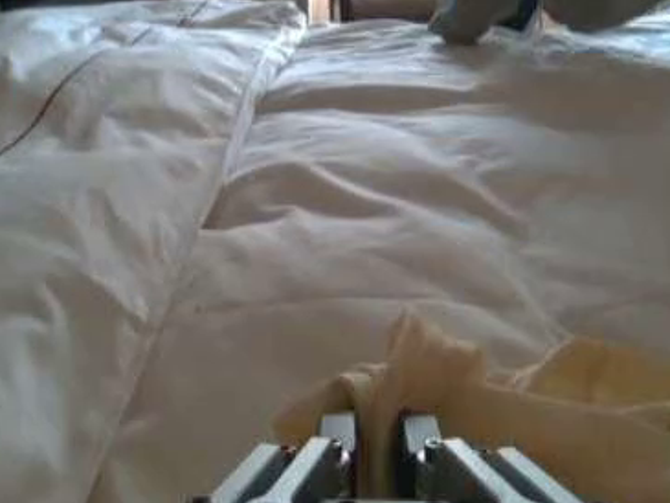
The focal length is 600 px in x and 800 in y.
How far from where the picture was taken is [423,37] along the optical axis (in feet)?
3.789

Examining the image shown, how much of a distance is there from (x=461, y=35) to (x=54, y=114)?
75.2 centimetres

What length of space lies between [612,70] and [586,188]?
436mm

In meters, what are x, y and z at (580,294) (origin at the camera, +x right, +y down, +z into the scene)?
(0.170, 0.022, 0.406)

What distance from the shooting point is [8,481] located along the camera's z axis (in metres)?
0.260

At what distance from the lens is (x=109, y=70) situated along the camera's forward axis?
0.663 metres

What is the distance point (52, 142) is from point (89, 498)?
310 mm

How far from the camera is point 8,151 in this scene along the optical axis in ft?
1.641

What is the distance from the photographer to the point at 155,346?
365mm

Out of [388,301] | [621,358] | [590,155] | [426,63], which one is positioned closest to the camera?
[621,358]

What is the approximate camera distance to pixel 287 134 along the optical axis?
2.202 feet

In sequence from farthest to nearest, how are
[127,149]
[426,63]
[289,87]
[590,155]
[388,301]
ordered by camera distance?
[426,63]
[289,87]
[590,155]
[127,149]
[388,301]

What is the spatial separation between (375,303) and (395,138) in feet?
0.933

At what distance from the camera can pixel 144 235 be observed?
422mm

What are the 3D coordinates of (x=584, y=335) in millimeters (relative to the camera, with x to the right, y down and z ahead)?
(158, 39, 374)

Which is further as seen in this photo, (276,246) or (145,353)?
(276,246)

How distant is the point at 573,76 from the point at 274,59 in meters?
0.448

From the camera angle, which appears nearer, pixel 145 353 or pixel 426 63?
pixel 145 353

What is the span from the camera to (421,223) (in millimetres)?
476

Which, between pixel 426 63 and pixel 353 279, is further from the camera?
pixel 426 63

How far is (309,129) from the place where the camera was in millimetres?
679

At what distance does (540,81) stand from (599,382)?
2.001 feet

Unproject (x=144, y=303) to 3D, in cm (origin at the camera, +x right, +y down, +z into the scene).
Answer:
(-11.9, 2.4, 37.8)
